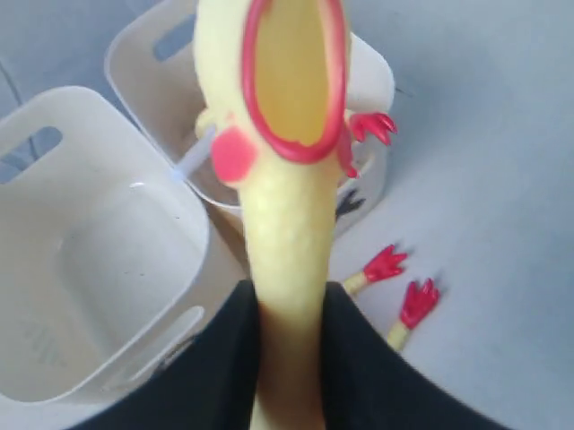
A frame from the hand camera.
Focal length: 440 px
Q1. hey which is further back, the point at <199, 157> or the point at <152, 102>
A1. the point at <152, 102>

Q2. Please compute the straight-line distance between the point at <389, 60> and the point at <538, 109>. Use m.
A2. around 0.17 m

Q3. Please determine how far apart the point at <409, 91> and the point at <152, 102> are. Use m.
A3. around 0.28 m

